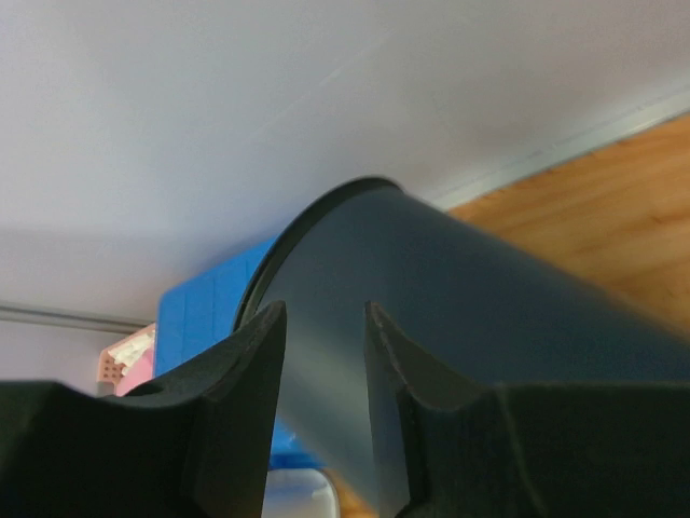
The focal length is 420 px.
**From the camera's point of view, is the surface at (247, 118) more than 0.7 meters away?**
No

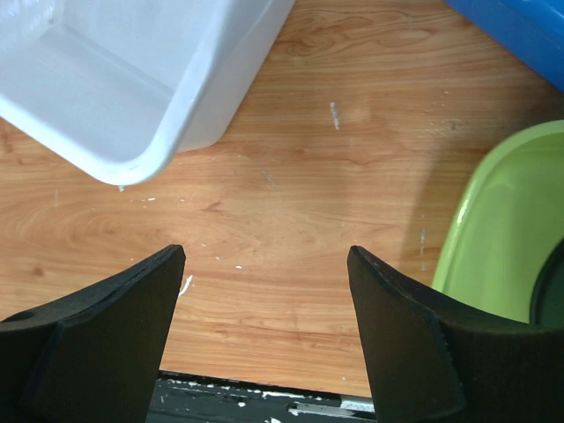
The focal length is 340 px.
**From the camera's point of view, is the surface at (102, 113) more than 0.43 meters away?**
No

